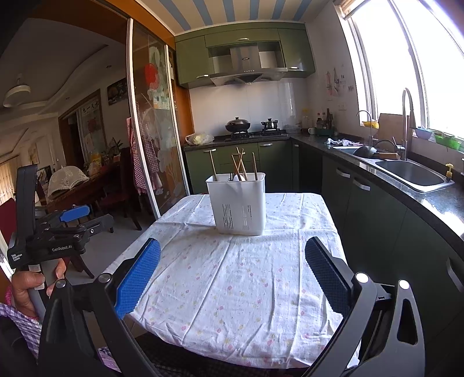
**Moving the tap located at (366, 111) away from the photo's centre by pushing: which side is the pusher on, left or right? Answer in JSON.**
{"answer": "left"}

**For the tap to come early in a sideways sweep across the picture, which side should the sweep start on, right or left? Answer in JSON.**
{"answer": "right"}

